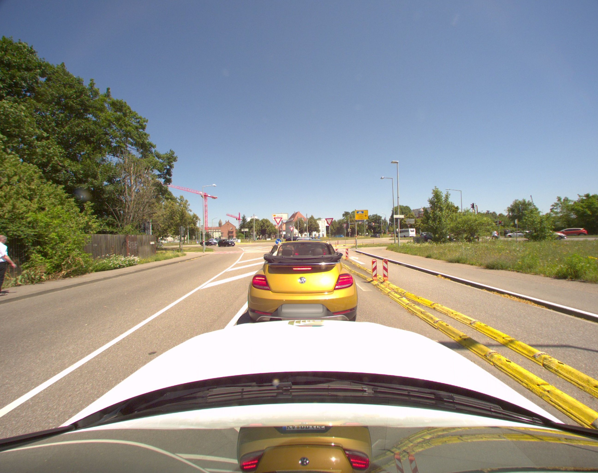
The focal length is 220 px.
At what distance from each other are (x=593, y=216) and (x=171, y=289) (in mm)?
68155

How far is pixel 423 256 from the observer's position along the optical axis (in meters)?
13.5

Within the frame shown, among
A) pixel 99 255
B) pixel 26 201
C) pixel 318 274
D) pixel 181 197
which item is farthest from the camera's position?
pixel 181 197

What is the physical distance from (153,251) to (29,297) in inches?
462

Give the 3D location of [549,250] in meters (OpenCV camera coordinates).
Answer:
(12.68, 0.79, 11.50)

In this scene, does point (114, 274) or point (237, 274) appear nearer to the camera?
point (237, 274)

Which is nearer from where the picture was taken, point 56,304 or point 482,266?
point 56,304

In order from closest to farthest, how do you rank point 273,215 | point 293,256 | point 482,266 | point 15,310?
1. point 293,256
2. point 15,310
3. point 482,266
4. point 273,215

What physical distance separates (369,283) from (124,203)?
1828 cm

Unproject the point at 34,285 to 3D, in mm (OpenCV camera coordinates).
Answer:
(-10156, 1869, 8460)

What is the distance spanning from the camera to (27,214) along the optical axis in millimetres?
10885

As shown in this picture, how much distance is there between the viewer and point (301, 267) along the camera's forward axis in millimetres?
3652

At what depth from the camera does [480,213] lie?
23351 mm

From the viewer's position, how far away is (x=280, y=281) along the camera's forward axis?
11.2ft

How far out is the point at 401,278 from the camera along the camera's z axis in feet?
25.9

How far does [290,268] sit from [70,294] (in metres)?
8.20

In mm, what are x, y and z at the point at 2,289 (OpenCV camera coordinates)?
(-9150, 1614, 6804)

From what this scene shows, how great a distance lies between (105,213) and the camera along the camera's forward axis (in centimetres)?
1759

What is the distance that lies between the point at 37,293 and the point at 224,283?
5.85 m

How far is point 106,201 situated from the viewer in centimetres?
1685

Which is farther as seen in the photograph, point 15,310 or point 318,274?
point 15,310

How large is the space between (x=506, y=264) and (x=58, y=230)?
18.5 m

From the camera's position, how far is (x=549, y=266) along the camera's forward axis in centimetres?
746
